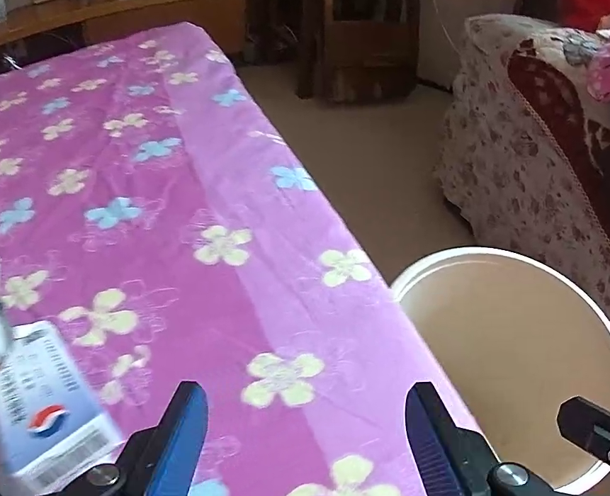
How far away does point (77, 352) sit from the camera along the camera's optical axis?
0.22m

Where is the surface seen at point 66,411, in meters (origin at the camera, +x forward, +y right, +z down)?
(0.142, -0.092, 0.062)

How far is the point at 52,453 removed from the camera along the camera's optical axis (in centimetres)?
12.5

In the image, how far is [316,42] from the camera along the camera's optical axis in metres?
1.28

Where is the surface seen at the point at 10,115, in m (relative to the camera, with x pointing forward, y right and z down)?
(0.441, -0.369, -0.176)

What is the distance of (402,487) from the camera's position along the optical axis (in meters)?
0.18

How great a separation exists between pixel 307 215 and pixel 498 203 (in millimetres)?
655

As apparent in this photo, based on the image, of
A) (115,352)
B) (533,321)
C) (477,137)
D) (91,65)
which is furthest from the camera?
(477,137)

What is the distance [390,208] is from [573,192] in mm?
485

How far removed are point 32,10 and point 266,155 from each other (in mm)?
1372

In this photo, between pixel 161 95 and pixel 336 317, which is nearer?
pixel 336 317

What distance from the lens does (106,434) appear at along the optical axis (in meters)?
0.14

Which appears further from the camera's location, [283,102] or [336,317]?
[283,102]

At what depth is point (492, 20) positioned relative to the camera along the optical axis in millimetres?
724

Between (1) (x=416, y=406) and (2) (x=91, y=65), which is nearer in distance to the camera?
(1) (x=416, y=406)

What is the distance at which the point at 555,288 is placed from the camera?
40.9cm

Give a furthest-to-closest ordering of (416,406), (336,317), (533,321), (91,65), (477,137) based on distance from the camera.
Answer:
(477,137) > (91,65) > (533,321) > (336,317) > (416,406)

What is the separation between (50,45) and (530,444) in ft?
5.27

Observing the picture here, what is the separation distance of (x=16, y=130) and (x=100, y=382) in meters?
0.37

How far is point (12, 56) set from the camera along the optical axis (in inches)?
42.80

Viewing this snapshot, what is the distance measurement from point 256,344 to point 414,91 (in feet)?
5.12

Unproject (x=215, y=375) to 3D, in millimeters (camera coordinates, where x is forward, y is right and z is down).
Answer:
(220, -48, 67)

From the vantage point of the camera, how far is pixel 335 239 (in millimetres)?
302
